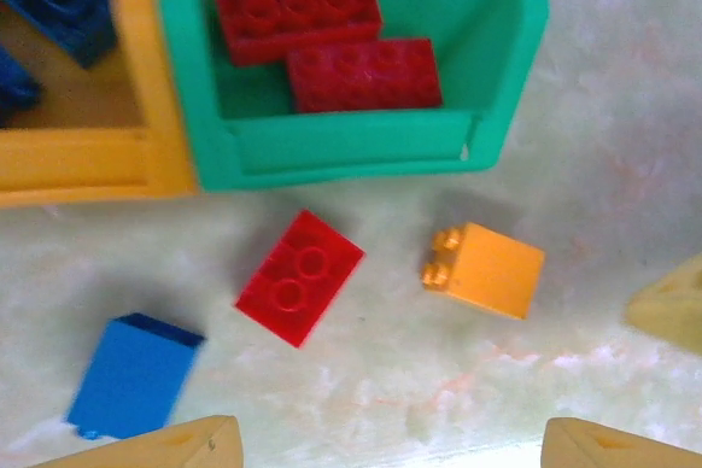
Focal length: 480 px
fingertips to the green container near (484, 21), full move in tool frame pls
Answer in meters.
0.034 meters to the right, 0.065 meters up and 0.133 meters forward.
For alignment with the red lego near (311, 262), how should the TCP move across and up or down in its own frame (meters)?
0.034 meters to the left and 0.023 meters down.
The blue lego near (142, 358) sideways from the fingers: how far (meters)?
0.089 meters to the left.
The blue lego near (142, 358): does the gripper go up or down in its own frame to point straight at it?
Down.
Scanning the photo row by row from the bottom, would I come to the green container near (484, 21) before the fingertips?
No.
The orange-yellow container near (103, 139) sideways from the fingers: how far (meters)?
0.095 meters to the left.
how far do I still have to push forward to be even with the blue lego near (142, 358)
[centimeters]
About 6.0 centimeters.
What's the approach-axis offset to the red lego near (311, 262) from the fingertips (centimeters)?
About 10.1 centimeters.
